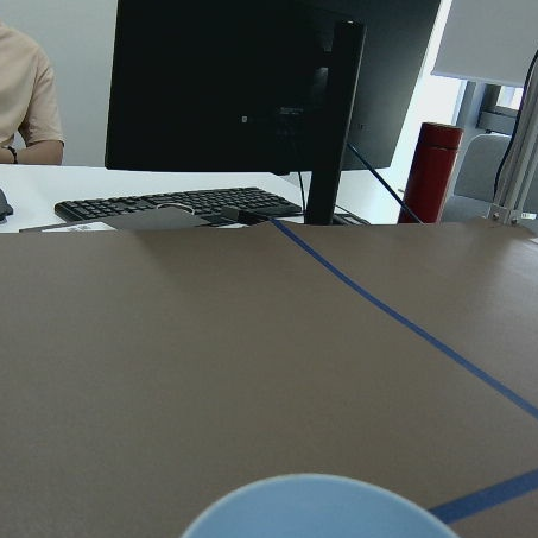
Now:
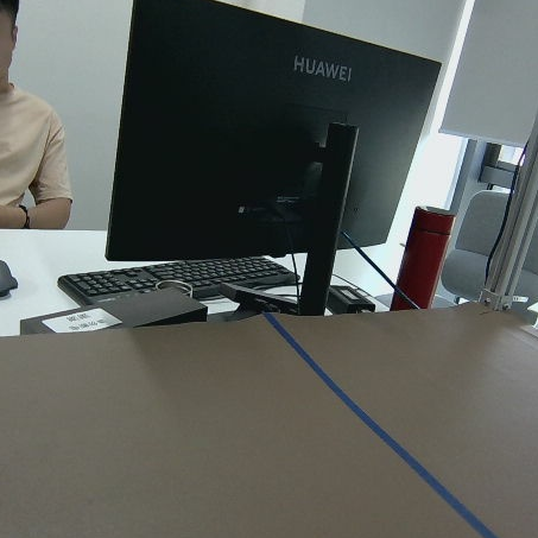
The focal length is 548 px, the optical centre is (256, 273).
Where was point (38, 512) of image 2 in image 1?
[52, 372]
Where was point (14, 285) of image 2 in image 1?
[10, 211]
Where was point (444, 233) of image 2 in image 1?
[452, 148]
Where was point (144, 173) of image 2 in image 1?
[143, 73]
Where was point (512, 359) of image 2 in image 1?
[524, 263]
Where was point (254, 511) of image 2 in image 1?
[276, 375]
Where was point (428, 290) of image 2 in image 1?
[434, 210]
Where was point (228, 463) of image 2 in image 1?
[246, 338]
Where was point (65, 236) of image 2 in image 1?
[60, 171]
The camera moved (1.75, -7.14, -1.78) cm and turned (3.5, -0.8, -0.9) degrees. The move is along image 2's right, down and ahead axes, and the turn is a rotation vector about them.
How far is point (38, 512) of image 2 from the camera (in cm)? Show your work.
In image 1: (52, 372)
Lens distortion: small
Corrected for the turn = (52, 372) rotated by (-3.5, 0.8, 0.9) degrees = (56, 403)
Shift in y = 403 - 512 = -109 px
Pixels from centre = 403 - 273 = 130 px
Depth = (focal length * move down - pixels from centre * move ahead) / shift = (548 * (-7.14) - 130 * (-1.78)) / (-109) = (-3912.72 - (-231.4)) / (-109) = -3681.32 / (-109) = 33.8 cm
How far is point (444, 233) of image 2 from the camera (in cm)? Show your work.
In image 1: (452, 148)
Lens distortion: small
Corrected for the turn = (452, 148) rotated by (-3.5, 0.8, 0.9) degrees = (460, 185)
Shift in y = 185 - 233 = -48 px
Pixels from centre = 185 - 273 = -88 px
Depth = (focal length * move down - pixels from centre * move ahead) / shift = (548 * (-7.14) - (-88) * (-1.78)) / (-48) = (-3912.72 - 156.64) / (-48) = -4069.36 / (-48) = 84.8 cm
